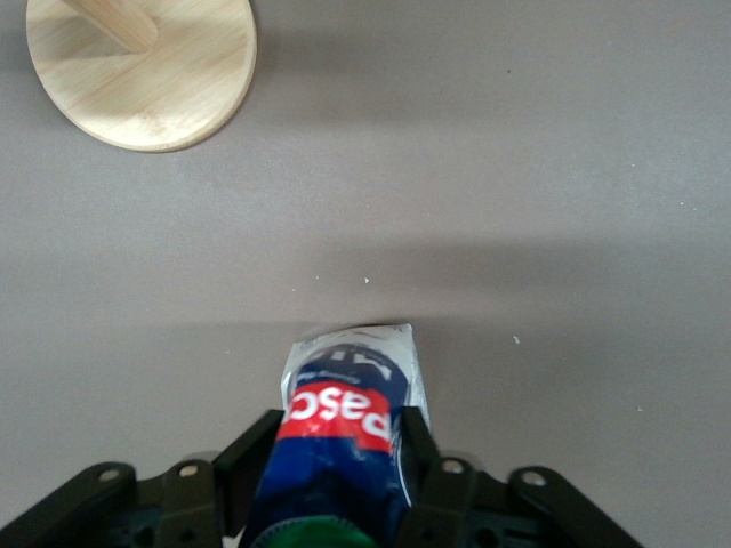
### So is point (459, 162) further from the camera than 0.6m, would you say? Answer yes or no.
No

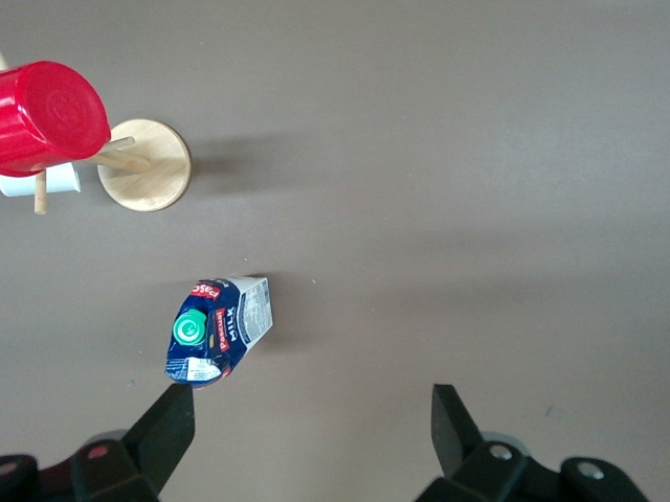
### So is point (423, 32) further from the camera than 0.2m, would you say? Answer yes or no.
Yes

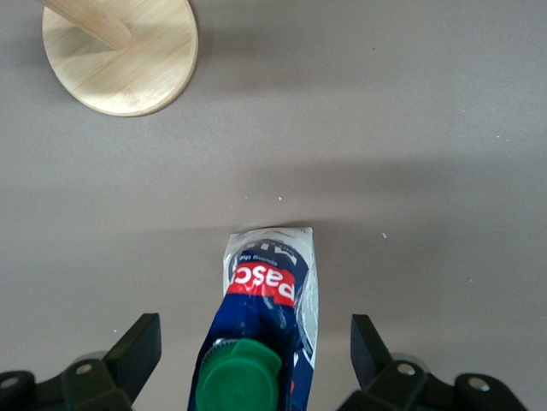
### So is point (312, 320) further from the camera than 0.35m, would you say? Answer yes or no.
No

